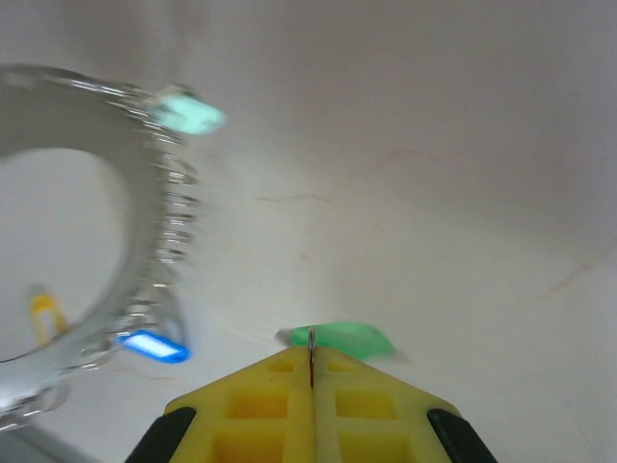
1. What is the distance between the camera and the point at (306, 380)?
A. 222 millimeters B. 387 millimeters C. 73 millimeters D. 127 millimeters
C
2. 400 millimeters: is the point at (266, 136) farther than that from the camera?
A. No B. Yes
A
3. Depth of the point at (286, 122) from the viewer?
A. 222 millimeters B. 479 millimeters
A
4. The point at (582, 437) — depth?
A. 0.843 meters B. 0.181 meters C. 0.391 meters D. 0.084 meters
B
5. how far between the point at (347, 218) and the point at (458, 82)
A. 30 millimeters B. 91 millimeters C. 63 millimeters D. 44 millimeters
B
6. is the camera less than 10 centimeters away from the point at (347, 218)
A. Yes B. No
B
